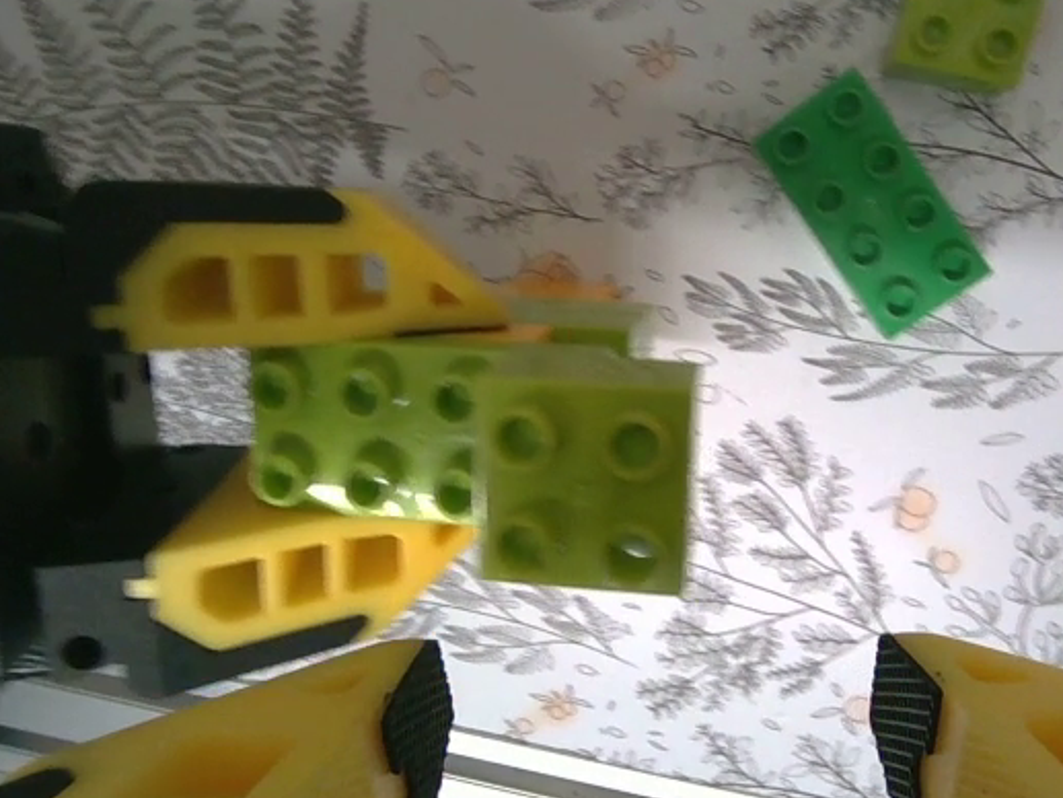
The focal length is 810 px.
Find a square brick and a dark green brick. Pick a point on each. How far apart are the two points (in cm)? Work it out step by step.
Square brick: at (584, 492), depth ~ 11.5 cm
Dark green brick: at (872, 229), depth ~ 20.5 cm
Difference across the image ~ 8.5 cm
Depth difference = 20.5 - 11.5 = 9.0 cm
Total distance = sqrt(difference across the image**2 + depth difference**2) = sqrt(8.5**2 + 9.0**2) = 12.4 cm
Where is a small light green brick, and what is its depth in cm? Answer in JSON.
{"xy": [975, 9], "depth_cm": 19.3}
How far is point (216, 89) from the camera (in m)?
0.239
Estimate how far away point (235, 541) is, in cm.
13.4
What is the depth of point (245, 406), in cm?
25.6
